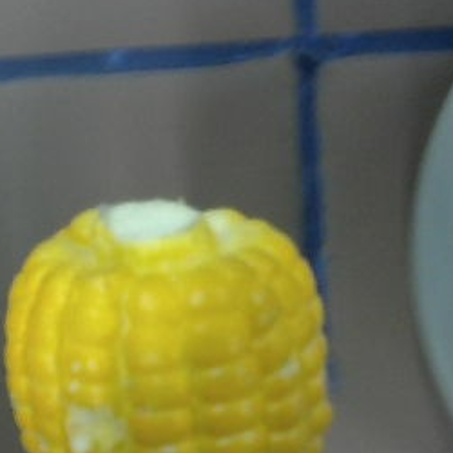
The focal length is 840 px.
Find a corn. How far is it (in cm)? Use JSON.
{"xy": [165, 343], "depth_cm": 11.2}
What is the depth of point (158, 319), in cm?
11.3
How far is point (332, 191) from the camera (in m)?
0.347
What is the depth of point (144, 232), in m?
0.124
